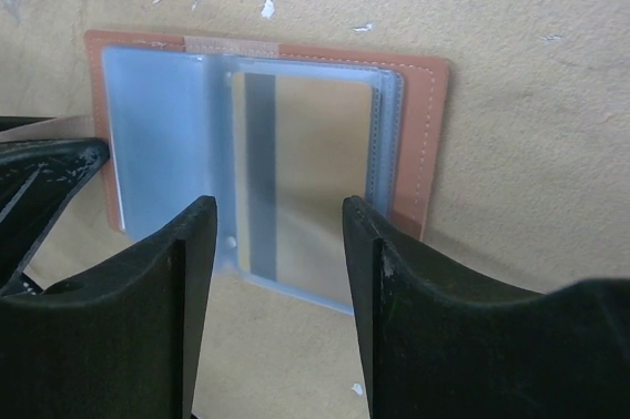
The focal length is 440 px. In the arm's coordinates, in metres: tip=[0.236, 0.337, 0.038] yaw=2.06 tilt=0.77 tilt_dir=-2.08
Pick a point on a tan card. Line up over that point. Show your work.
Tan card: pixel (308, 170)
Spot straight below the gripper: (306, 186)
Error right in the image ~ 0.001 m
Error up in the image ~ 0.008 m
Image right, in the arm's axes = (cos(yaw), sin(yaw)) = (cos(2.06), sin(2.06)) = (-0.470, 0.883)
Image up, in the arm's axes = (-sin(yaw), cos(yaw)) = (-0.883, -0.470)
Move = error right * image right + error up * image up = 0.001 * (-0.470, 0.883) + 0.008 * (-0.883, -0.470) = (-0.008, -0.003) m
New position = tip + move = (0.236, 0.337) + (-0.008, -0.003) = (0.228, 0.334) m
Length of the move = sqrt((-0.008)**2 + (-0.003)**2) = 0.009 m
Already lined up (within 0.02 m)? 0.009 < 0.02, so yes
